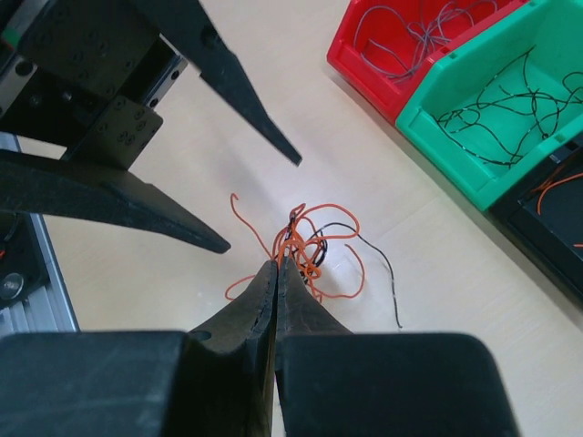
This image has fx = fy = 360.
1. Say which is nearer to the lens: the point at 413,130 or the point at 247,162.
The point at 413,130.
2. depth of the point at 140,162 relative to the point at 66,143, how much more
26.5 centimeters.
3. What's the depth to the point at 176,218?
18.9 centimeters.
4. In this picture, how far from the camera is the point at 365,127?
39.4 centimeters.
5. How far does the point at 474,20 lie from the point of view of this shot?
39.7 centimeters.
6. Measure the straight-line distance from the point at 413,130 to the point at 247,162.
18.0 centimeters.
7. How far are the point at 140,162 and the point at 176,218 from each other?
28.8 centimeters.
